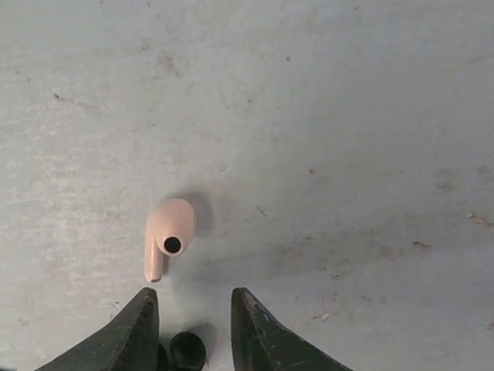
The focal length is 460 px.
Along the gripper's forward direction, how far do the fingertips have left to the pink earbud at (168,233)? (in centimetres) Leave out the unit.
1.0
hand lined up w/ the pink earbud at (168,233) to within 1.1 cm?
No
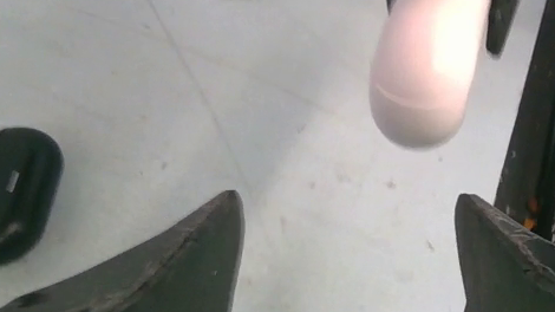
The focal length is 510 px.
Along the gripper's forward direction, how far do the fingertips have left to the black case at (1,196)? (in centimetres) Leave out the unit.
3.9
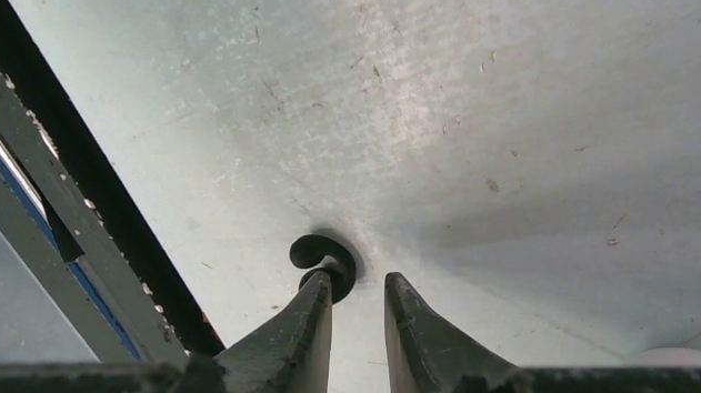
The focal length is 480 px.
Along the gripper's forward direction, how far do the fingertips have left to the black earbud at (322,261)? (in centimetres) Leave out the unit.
1.8
